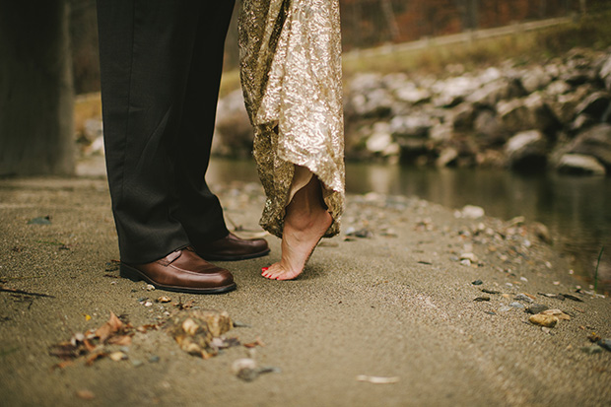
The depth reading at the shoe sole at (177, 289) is 1.3 metres.
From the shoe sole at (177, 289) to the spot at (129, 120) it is 0.4 metres.
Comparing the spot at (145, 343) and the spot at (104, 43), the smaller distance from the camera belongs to the spot at (145, 343).
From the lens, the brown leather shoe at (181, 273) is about 1.3 metres away.
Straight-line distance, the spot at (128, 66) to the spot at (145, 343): 0.6 metres.
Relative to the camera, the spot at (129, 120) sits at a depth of 1.3 metres.
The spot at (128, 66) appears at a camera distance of 1.3 metres.
